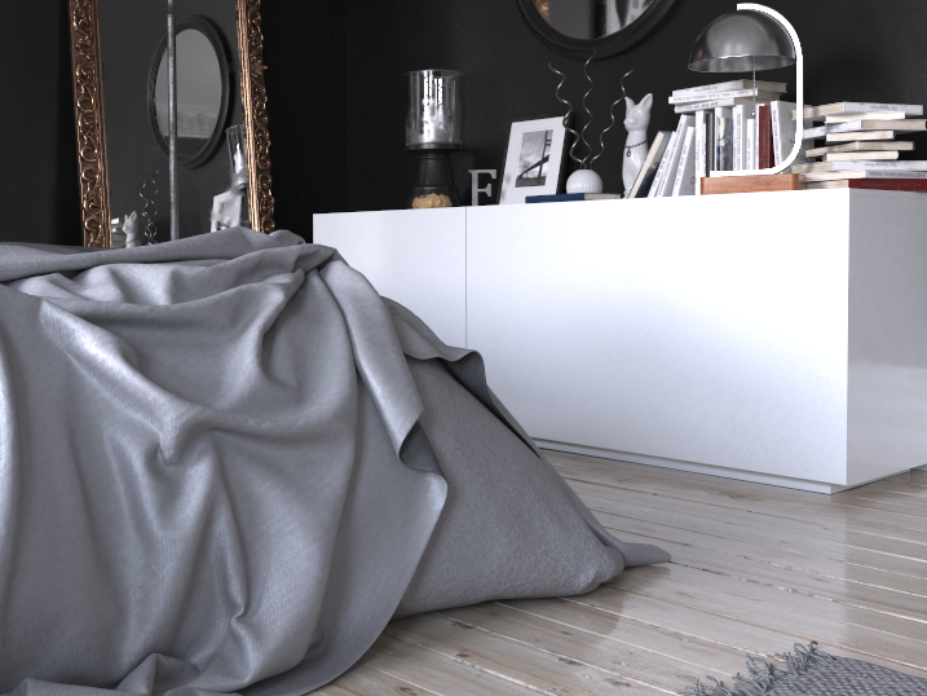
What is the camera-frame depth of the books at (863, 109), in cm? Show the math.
Edge pixels: (803, 112), (922, 107)
Physical span across the line of sight ≈ 37.3 cm
Span in pixels = √((922 - 803)² + (112 - 107)²) = 119 px
Focal length ≈ 1150 px
Depth = focal length × physical span / span in pixels = 1150 × 37.3 / 119 = 360.5 cm
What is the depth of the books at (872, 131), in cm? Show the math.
Edge pixels: (803, 132), (926, 127)
Physical span across the line of sight ≈ 38.4 cm
Span in pixels = √((926 - 803)² + (132 - 127)²) = 123 px
Depth = focal length × physical span / span in pixels = 1150 × 38.4 / 123 = 359.0 cm
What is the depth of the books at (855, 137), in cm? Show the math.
Edge pixels: (824, 137), (894, 134)
Physical span across the line of sight ≈ 22.1 cm
Span in pixels = √((894 - 824)² + (137 - 134)²) = 70 px
Depth = focal length × physical span / span in pixels = 1150 × 22.1 / 70 = 363.1 cm
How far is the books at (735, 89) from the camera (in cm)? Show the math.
Edge pixels: (670, 95), (786, 84)
Physical span across the line of sight ≈ 40.2 cm
Span in pixels = √((786 - 670)² + (95 - 84)²) = 117 px
Depth = focal length × physical span / span in pixels = 1150 × 40.2 / 117 = 395.1 cm
